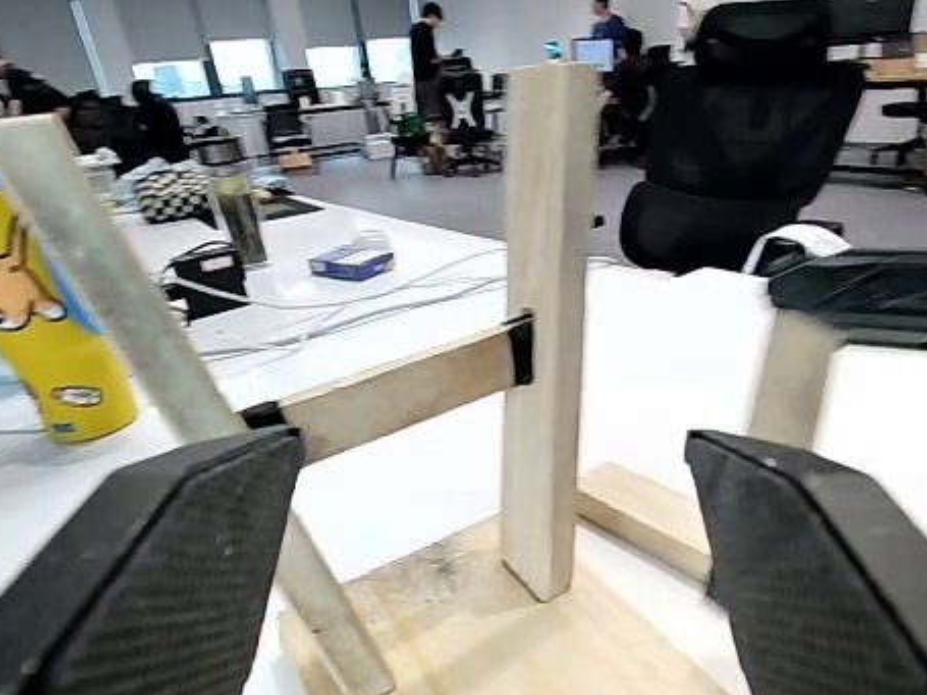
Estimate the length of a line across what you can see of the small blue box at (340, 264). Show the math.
True size ≈ 12.0 cm
Opposite edges: (310, 264), (392, 264)
Size in pixels = 392 − 310 = 82 px
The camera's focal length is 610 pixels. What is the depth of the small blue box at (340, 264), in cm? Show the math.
Distance from the camera = focal length × true size / size in pixels = 610 × 12.0 / 82 = 89.3 cm
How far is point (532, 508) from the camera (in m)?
0.28
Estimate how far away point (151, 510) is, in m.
0.06
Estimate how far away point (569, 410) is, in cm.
25.6
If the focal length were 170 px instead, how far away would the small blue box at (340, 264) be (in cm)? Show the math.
Distance from the camera = focal length × true size / size in pixels = 170 × 12.0 / 82 = 24.9 cm
